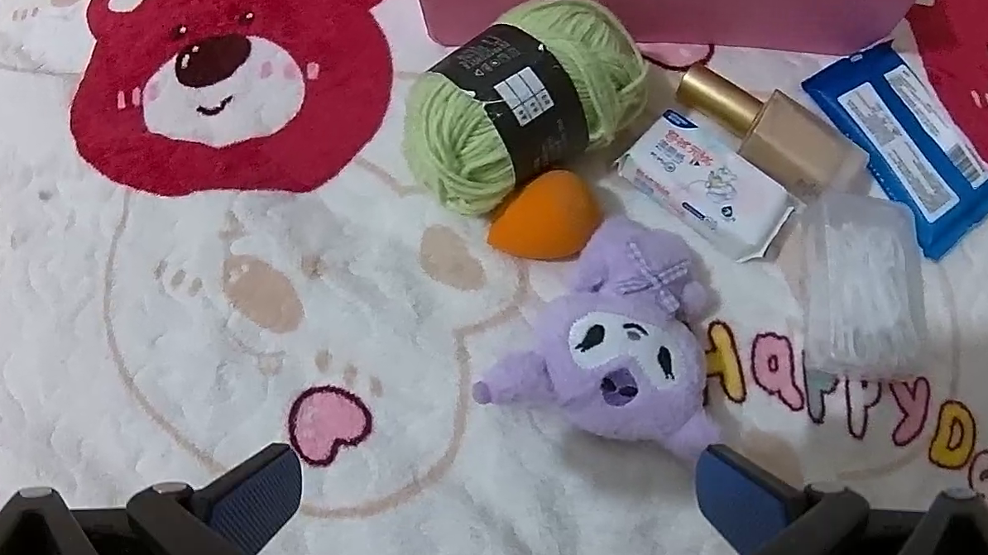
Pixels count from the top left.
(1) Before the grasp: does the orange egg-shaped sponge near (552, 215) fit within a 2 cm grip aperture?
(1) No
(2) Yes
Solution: (1) No
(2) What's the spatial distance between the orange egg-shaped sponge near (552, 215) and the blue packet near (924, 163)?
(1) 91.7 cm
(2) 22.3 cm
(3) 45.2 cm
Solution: (2) 22.3 cm
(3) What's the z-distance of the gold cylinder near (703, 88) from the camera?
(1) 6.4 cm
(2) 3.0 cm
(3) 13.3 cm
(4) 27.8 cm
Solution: (4) 27.8 cm
